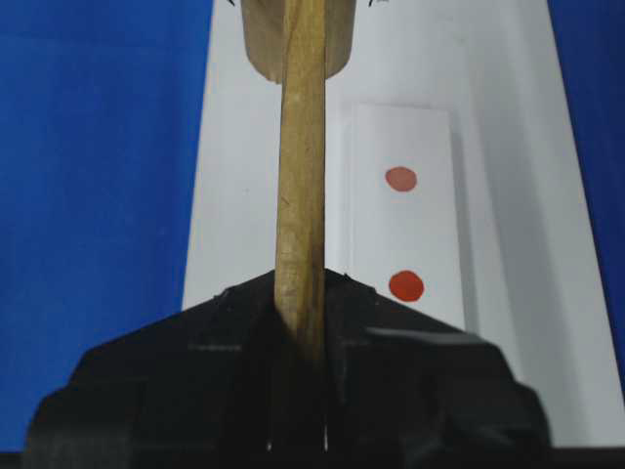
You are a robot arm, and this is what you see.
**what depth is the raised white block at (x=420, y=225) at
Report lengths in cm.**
33.0 centimeters

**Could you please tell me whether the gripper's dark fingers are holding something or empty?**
They appear to be holding a long, yellowish-brown strip.

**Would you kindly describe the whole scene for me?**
A long, yellowish-brown strip runs down the middle of the view, with dark gripper parts around its lower end. Behind it is a pale panel carrying a raised white block with two reddish dots. Blue surfaces show on both sides of the panel.

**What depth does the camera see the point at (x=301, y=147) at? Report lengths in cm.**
13.0 centimeters

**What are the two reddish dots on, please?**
They are on a raised white rectangular block.

